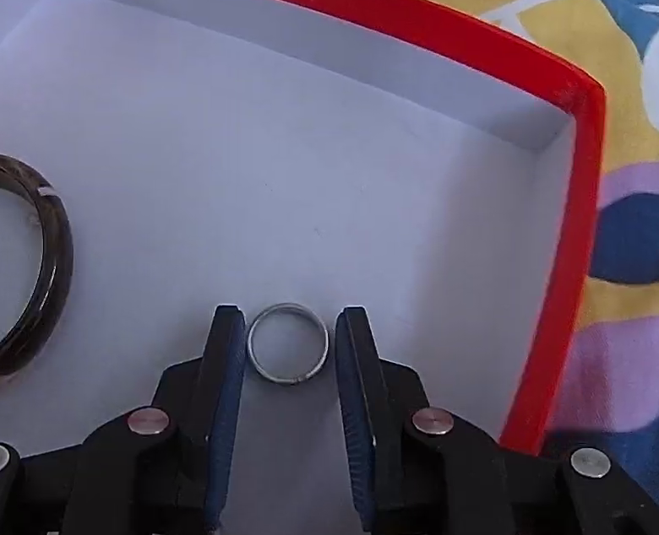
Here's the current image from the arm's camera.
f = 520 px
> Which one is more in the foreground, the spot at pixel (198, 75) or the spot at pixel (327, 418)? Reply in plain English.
The spot at pixel (327, 418).
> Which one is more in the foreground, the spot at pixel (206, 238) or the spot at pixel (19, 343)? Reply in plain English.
The spot at pixel (19, 343).
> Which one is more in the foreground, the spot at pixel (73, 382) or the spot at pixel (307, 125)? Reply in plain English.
The spot at pixel (73, 382).
